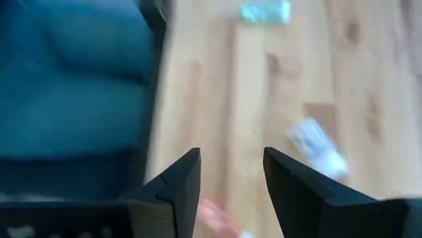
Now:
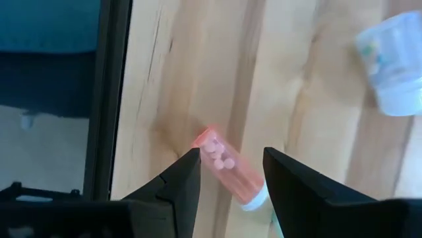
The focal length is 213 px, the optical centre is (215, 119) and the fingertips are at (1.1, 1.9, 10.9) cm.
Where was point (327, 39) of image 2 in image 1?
[271, 134]
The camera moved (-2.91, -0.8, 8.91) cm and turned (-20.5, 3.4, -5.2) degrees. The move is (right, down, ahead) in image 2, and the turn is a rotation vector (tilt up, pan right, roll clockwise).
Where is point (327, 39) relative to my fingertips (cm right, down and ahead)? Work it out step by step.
Same point in image 1: (271, 134)
Lens distortion: small
Corrected for the turn = (271, 134) rotated by (20.5, -3.4, 5.2) degrees = (261, 61)
Parallax in x = 261 - 327 = -66 px
Pixels from centre = 261 - 215 = 46 px
Depth = (focal length × move right - pixels from centre × move ahead) / parallax = (213 × (-2.91) - 46 × 8.91) / (-66) = (-619.83 - 409.86) / (-66) = -1029.69 / (-66) = 15.6 cm
Right of the camera = (x - centre x) × depth / focal length = (327 - 215) × 15.6 / 213 = 8.2 cm
Down from the camera = (y - centre y) × depth / focal length = (39 - 119) × 15.6 / 213 = -5.9 cm
Offset = (right, down, depth) - fingertips = (8.2, -5.9, 15.6) - (1.1, 1.9, 10.9) = (7.1, -7.8, 4.7) cm
If I closed now, would that point be between the fingertips? no
